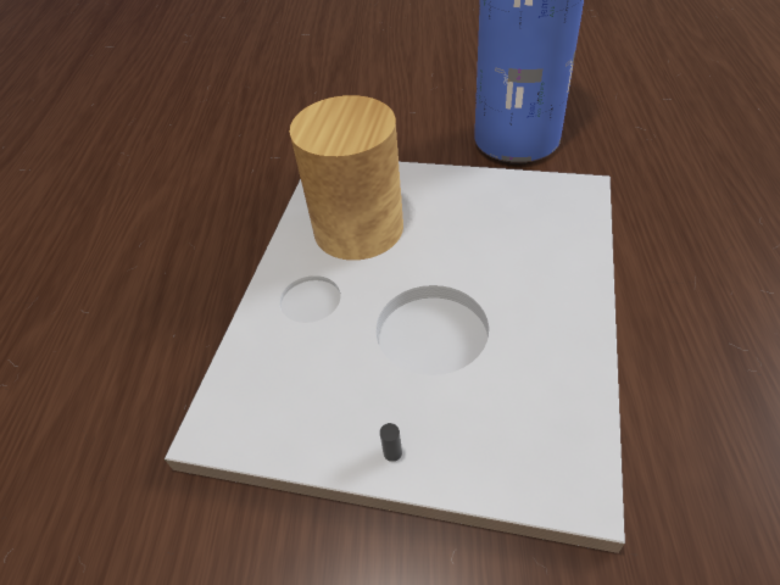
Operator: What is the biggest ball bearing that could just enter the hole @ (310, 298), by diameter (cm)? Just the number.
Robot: 3.0
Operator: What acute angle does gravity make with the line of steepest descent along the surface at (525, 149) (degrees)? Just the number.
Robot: 0
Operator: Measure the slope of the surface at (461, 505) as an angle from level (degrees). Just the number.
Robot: 1
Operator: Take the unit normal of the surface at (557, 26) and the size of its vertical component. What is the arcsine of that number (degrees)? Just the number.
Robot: 0
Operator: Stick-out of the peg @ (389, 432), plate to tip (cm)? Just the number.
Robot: 1.7
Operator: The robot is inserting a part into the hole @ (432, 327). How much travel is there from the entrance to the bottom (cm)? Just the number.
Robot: 1.0
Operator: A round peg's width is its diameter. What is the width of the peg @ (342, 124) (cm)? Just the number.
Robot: 4.9
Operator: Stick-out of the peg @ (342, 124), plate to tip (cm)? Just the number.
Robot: 6.4
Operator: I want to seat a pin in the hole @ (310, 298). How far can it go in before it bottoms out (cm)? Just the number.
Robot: 0.4
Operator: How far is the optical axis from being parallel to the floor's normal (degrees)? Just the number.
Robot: 41
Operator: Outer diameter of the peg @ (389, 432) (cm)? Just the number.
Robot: 0.8
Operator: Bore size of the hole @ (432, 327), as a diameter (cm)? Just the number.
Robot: 5.2
